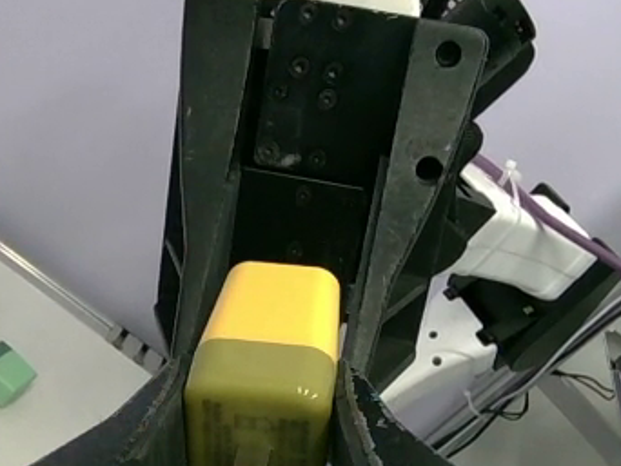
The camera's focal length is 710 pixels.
What's the spatial distance between the point at (295, 35) and the point at (15, 198) in inches?
=> 26.5 inches.
Can you tell how far the point at (483, 46) is from the camera in inches?
=> 8.0 inches.
For this image, determine the depth of the point at (15, 198). Report lengths in inches.
=> 31.4 inches.
How distant is the point at (483, 46) from the point at (374, 233) in inches?
=> 2.4 inches.
When you look at this picture and think about how far things are from the camera, which would you say is nearer, the point at (126, 329) or the point at (374, 233)?
=> The point at (374, 233).
What depth would a depth sensor at the camera report for the point at (6, 60) in inches?
=> 29.2 inches.
